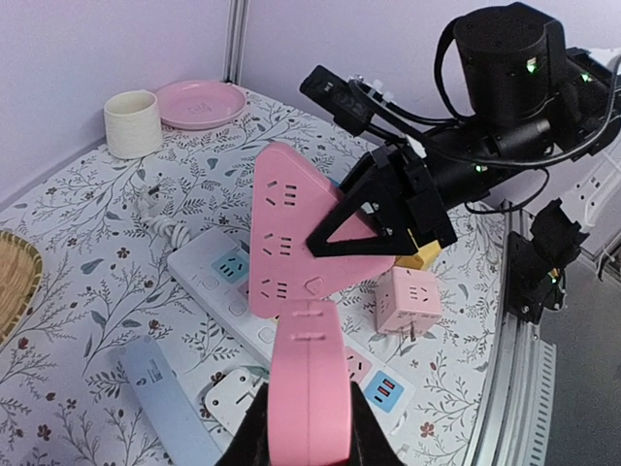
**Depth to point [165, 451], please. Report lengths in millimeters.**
Roughly 237 mm

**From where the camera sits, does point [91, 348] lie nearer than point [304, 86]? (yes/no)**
No

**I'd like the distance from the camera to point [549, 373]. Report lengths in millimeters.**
Roughly 360 mm

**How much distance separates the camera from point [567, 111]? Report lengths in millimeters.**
Roughly 170 mm

